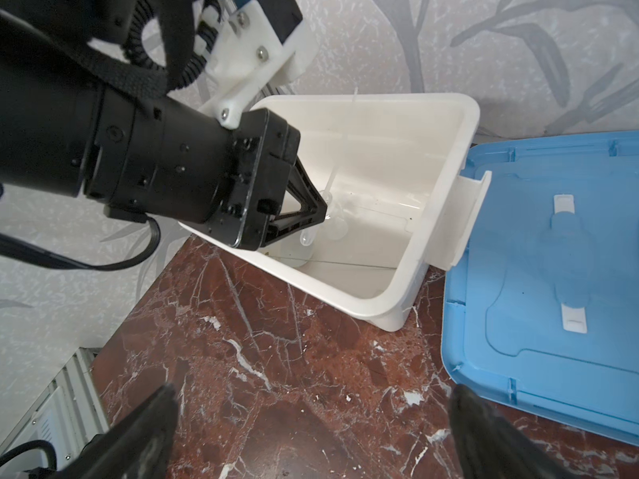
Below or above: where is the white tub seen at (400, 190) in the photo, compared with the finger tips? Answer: In the photo, the white tub seen at (400, 190) is above the finger tips.
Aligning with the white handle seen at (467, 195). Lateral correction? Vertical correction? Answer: It needs 0.152m to the right and 0.009m up.
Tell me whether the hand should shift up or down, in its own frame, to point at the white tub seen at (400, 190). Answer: Move down.
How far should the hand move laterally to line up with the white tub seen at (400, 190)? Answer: Roughly 0.146m to the right for the white tub.
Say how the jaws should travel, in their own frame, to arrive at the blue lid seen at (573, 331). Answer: Go 0.280m to the right, 0.119m down and 0.148m forward.
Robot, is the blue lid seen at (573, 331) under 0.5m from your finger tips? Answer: yes
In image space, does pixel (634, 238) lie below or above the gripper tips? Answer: In the picture, pixel (634, 238) is above the gripper tips.
